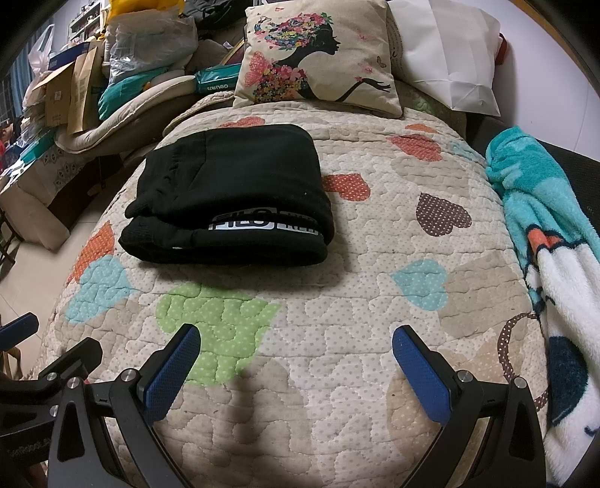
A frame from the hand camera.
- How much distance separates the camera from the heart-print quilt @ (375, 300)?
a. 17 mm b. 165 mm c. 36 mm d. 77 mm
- b
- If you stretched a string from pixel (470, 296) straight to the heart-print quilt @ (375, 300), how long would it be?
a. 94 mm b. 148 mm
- a
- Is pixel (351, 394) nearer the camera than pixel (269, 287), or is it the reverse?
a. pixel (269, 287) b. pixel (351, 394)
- b
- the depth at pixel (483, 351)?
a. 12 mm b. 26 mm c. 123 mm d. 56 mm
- c
